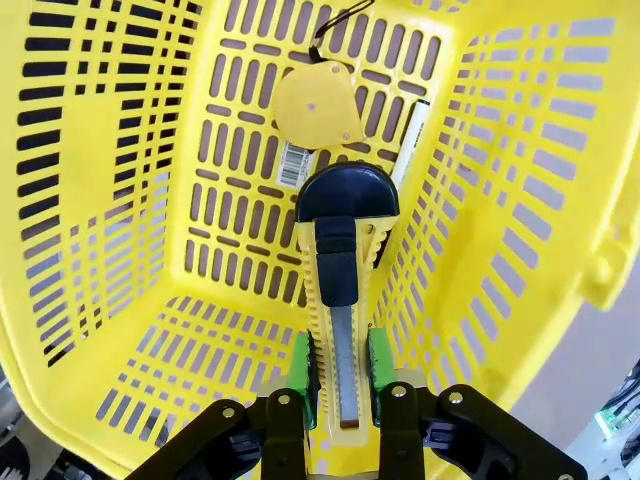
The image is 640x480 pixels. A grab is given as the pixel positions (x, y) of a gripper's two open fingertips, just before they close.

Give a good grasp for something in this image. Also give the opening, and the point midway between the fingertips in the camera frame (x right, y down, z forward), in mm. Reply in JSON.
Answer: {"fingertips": [[264, 118], [369, 95]], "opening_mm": 79, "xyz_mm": [-1, -99, 251]}

